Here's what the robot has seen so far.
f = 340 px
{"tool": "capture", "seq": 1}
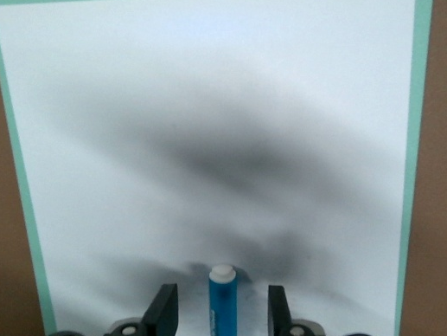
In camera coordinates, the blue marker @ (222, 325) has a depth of 18cm.
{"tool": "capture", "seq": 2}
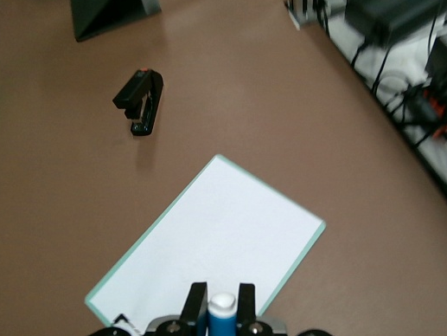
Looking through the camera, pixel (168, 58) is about 74cm away.
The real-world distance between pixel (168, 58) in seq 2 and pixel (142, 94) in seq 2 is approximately 16cm.
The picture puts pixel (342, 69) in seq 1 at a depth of 17cm.
